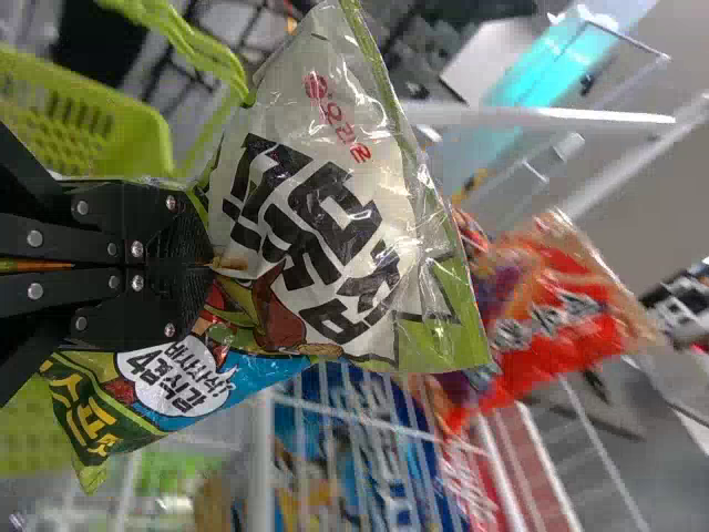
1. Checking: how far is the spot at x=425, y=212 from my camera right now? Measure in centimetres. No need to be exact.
roughly 17 cm
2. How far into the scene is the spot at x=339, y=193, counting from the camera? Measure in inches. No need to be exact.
roughly 6 in
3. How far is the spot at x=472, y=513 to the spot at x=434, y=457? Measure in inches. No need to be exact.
roughly 2 in
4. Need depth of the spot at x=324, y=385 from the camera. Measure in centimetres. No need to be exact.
roughly 43 cm
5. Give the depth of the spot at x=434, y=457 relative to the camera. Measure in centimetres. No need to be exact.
roughly 39 cm
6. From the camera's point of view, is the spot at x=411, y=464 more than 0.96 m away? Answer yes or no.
no
